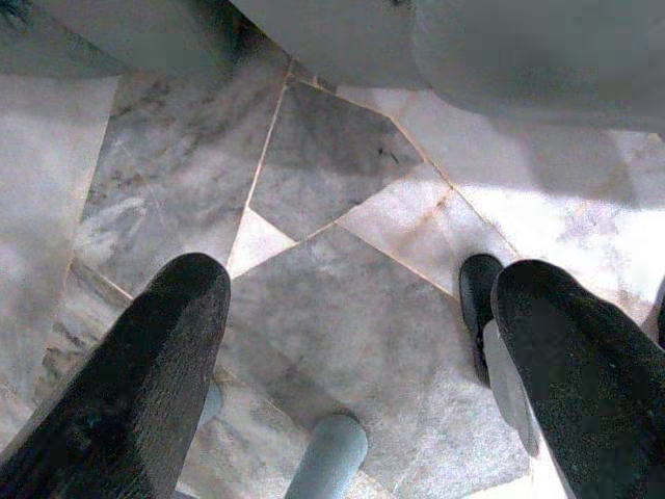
1. What distance is the marble floor at (343,217) from the camera at, in centimetres?
about 65.2 cm
2. What's the camera depth reading for the spot at (389,444), in centimetres?
about 67.0 cm
3. Which lies at the greater depth: the spot at (469,473) or the spot at (580,477)?
the spot at (469,473)
4. How far away does the spot at (307,253) sit from the point where this was shot, in centimetres?
about 66.9 cm
5. Not the pixel distance, the real one: how far is the marble floor at (343,217) from the spot at (580,477), in centimetres?
about 58.7 cm
